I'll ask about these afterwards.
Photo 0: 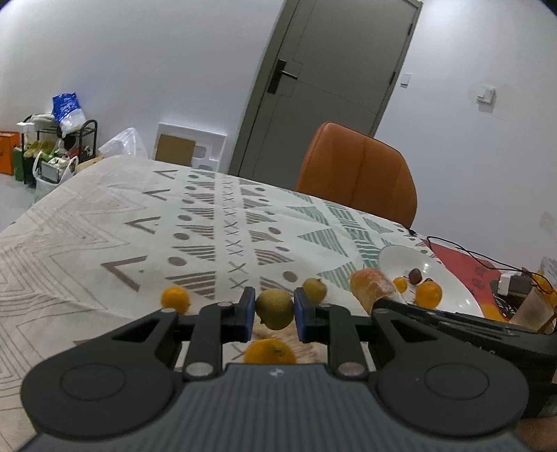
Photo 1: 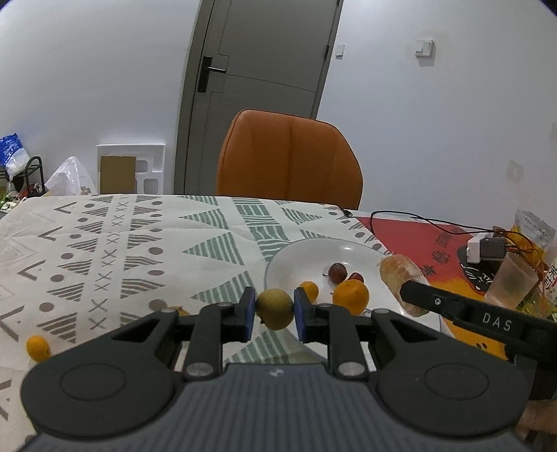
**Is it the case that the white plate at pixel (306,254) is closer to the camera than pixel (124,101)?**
yes

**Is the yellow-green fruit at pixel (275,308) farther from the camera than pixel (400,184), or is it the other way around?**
pixel (400,184)

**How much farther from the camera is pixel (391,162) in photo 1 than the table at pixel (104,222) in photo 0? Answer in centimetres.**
76.5

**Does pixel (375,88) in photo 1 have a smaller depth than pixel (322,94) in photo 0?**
yes

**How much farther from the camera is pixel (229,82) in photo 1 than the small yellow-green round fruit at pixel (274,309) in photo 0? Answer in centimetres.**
119.1

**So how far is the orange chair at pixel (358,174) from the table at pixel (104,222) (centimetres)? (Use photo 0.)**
73.0

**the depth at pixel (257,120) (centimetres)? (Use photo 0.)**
148.6

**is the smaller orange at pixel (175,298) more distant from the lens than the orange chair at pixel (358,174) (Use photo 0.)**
no

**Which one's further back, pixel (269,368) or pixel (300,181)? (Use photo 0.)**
pixel (300,181)

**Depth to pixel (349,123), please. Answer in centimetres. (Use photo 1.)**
127.3

